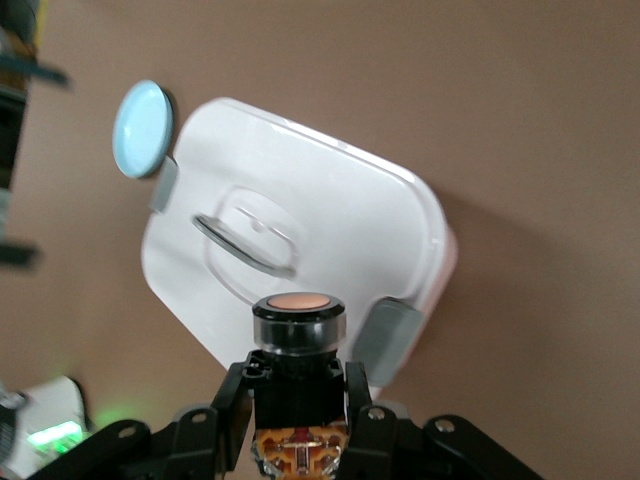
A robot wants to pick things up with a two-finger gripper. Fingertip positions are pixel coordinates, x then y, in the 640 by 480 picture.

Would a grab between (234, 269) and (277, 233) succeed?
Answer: Yes

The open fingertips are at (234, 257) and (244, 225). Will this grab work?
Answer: Yes

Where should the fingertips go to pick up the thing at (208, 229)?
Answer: [[235, 265], [250, 221]]

